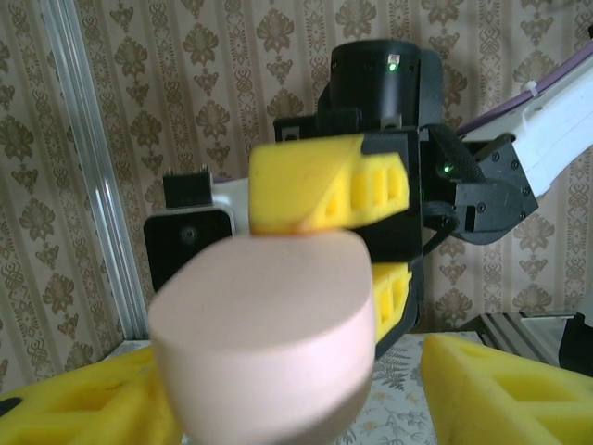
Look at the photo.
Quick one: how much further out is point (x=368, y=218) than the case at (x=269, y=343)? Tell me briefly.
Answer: Close to 5.7 centimetres.
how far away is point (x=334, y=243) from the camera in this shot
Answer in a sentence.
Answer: It's about 7.6 centimetres away.
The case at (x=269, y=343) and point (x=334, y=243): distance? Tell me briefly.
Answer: About 3.3 centimetres, straight-line.
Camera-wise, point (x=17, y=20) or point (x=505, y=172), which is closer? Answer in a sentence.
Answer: Point (x=505, y=172) is nearer.
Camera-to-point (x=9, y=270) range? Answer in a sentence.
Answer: It's 55.3 centimetres away.
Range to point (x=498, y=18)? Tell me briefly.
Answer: 58.5 centimetres or so.
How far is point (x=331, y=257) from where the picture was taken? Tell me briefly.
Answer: Depth: 7.0 centimetres.
